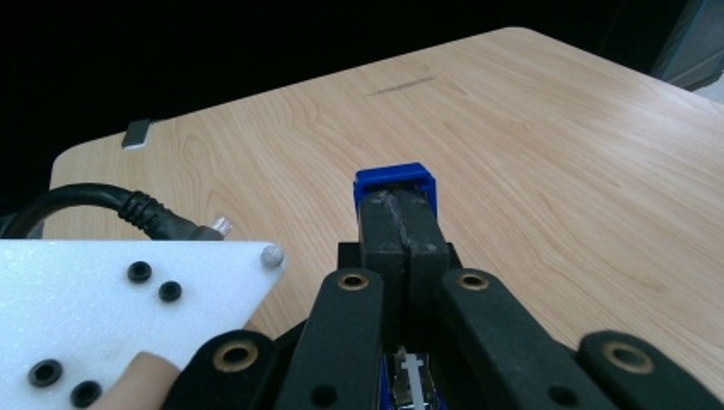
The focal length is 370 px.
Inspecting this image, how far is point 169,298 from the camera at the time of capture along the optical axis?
7.1 centimetres

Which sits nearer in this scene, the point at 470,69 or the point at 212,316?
the point at 212,316

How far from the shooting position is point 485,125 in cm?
35.2

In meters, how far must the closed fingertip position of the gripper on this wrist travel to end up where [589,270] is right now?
0.18

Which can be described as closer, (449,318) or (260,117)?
(449,318)

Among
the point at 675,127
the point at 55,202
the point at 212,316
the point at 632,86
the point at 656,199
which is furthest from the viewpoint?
the point at 632,86

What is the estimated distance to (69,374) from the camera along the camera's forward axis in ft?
0.19

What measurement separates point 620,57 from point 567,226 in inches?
45.78

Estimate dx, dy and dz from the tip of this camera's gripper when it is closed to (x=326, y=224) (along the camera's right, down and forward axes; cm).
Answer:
(-3.3, 0.6, 16.1)

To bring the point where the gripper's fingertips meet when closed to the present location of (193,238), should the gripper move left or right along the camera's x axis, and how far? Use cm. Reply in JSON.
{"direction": "left", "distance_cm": 5.3}

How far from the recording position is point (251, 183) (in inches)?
12.30

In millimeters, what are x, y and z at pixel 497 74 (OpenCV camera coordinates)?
(159, -152, 426)

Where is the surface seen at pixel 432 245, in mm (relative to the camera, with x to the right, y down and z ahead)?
(16, 9, 80)

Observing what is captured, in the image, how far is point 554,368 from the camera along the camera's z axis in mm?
51

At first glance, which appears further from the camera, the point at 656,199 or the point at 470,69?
the point at 470,69

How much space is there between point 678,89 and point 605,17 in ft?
2.77

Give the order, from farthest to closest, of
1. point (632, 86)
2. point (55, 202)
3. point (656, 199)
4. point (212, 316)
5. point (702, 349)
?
point (632, 86) > point (656, 199) > point (702, 349) > point (55, 202) > point (212, 316)

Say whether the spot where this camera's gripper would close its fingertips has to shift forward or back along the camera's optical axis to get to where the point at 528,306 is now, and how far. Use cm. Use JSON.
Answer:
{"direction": "forward", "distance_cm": 10.4}

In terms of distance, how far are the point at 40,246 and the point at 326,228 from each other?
0.689 ft

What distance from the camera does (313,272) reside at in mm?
243

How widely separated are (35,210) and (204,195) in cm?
20.7

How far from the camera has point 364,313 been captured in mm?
64

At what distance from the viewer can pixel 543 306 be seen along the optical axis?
21.6 centimetres

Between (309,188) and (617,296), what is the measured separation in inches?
8.73

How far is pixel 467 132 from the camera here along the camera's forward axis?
1.138 feet

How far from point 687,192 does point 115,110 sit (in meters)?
0.71

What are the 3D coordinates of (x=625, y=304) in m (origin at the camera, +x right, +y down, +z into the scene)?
(0.154, 0.057, 0.212)
